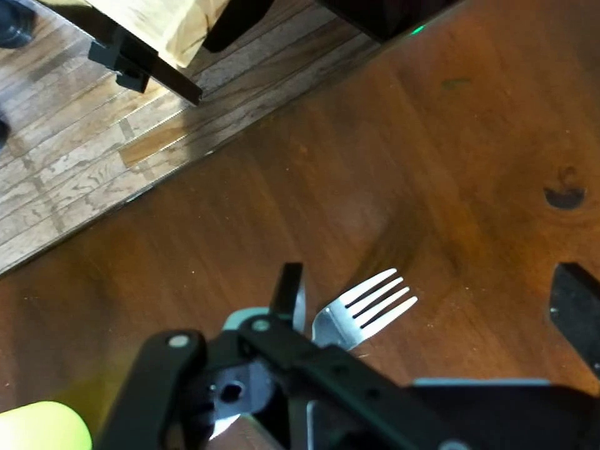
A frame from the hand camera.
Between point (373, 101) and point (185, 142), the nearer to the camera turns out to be point (373, 101).
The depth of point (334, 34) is 95.6 cm.
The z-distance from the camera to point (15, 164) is 119.0 cm.
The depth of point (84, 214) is 114.0 cm.
